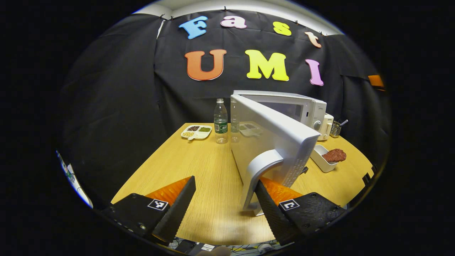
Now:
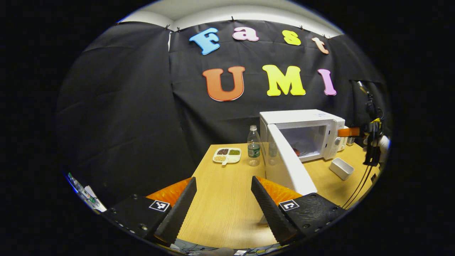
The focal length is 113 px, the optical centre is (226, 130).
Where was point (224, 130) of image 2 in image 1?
[199, 108]
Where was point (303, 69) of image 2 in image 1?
[289, 57]
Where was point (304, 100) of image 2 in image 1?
[286, 86]
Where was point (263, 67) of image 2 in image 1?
[246, 51]
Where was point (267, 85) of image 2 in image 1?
[248, 68]
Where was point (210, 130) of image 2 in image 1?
[186, 107]
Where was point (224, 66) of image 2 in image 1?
[207, 49]
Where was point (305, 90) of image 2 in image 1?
[289, 76]
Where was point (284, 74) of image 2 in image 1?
[267, 59]
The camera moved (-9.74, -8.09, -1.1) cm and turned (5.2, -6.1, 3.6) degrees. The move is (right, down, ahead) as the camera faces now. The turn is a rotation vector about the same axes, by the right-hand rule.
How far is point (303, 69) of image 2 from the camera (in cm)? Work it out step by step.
Match in image 1: (289, 57)
Lens distortion: too large to triangulate
Depth ≈ 63.7 cm
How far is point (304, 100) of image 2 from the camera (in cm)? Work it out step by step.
Match in image 1: (286, 86)
Lens distortion: too large to triangulate
Depth ≈ 70.8 cm
